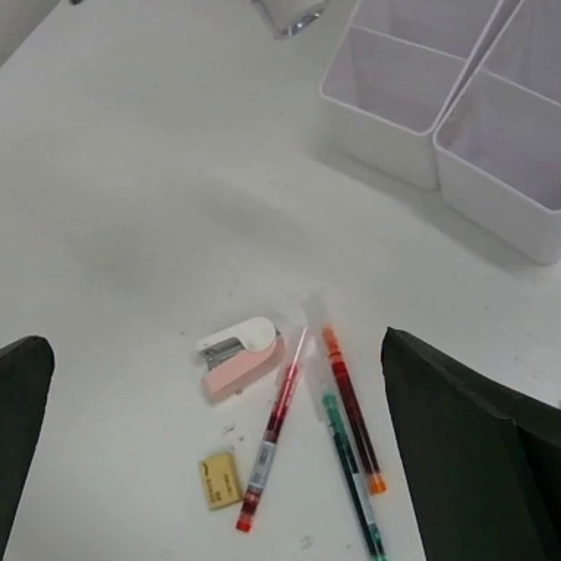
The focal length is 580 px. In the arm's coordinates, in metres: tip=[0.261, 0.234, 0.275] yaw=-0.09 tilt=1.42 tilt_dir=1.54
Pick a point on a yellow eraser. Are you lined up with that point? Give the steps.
Yellow eraser: pixel (218, 472)
Where the gripper would land if it went straight down: (377, 501)
Error right in the image ≈ -0.099 m
Error up in the image ≈ 0.023 m
Image right, in the arm's axes = (cos(yaw), sin(yaw)) = (cos(-0.09), sin(-0.09)) = (0.996, -0.090)
Image up, in the arm's axes = (-sin(yaw), cos(yaw)) = (0.090, 0.996)
Move = error right × image right + error up × image up = -0.099 × (0.996, -0.090) + 0.023 × (0.090, 0.996) = (-0.097, 0.032) m
New position = tip + move = (0.261, 0.234) + (-0.097, 0.032) = (0.164, 0.266) m
Distance to move = √((-0.097)² + 0.032²) = 0.102 m
Lined up (within 0.02 m)? 0.102 ≥ 0.02, so no
